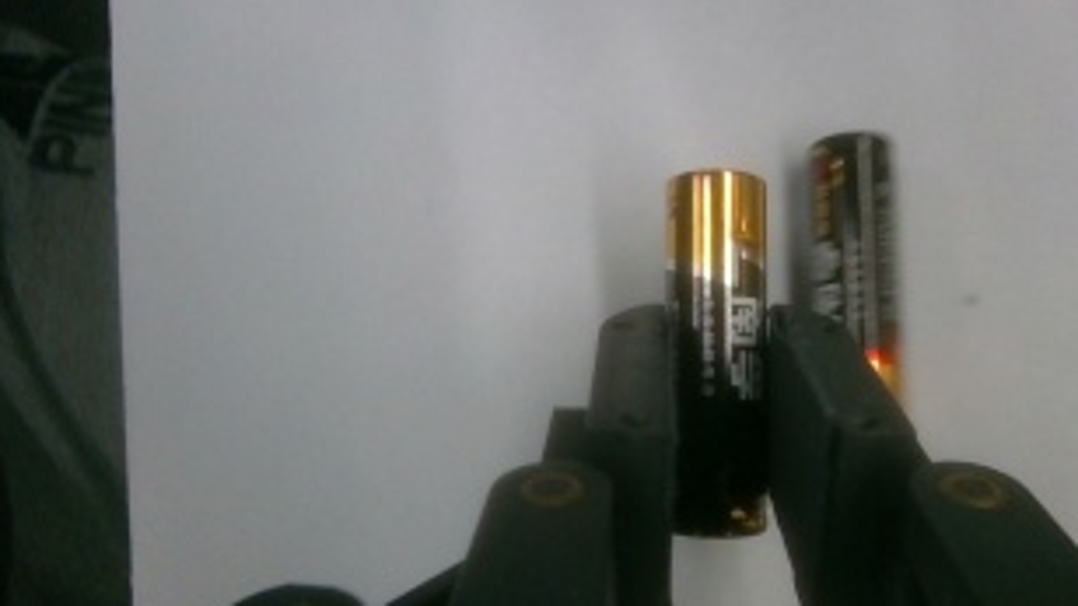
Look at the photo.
In camera coordinates, the small battery at (715,197) has a depth of 4 inches.
The span of the small battery at (715,197) along its longest direction is 2 inches.
